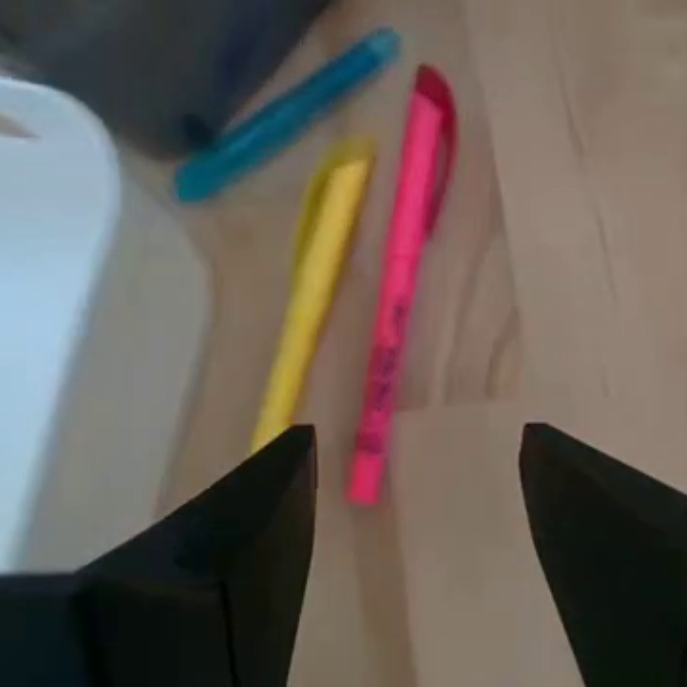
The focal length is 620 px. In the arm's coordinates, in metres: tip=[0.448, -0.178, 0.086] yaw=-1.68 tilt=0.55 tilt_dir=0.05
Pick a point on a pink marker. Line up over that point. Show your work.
Pink marker: pixel (428, 155)
Where the gripper would land: (429, 462)
Gap right in the image ≈ 0.002 m
Gap up in the image ≈ 0.094 m
Image right, in the arm's axes = (cos(yaw), sin(yaw)) = (cos(-1.68), sin(-1.68)) = (-0.109, -0.994)
Image up, in the arm's axes = (-sin(yaw), cos(yaw)) = (0.994, -0.109)
Move = gap right × image right + gap up × image up = 0.002 × (-0.109, -0.994) + 0.094 × (0.994, -0.109) = (0.093, -0.012) m
Goal = tip + move = (0.448, -0.178) + (0.093, -0.012) = (0.541, -0.190) m
Length of the move = √(0.093² + (-0.012)²) = 0.094 m
Lined up before moving (within 0.02 m)? 0.094 ≥ 0.02, so no
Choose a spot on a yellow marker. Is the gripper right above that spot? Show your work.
Yellow marker: pixel (338, 182)
Where the gripper would land: (429, 462)
Gap right in the image ≈ -0.026 m
Gap up in the image ≈ 0.087 m
Image right, in the arm's axes = (cos(yaw), sin(yaw)) = (cos(-1.68), sin(-1.68)) = (-0.109, -0.994)
Image up, in the arm's axes = (-sin(yaw), cos(yaw)) = (0.994, -0.109)
Move = gap right × image right + gap up × image up = -0.026 × (-0.109, -0.994) + 0.087 × (0.994, -0.109) = (0.089, 0.016) m
Goal = tip + move = (0.448, -0.178) + (0.089, 0.016) = (0.537, -0.162) m
Length of the move = √(0.089² + 0.016²) = 0.090 m
Lined up (within 0.02 m)? 0.090 ≥ 0.02, so no
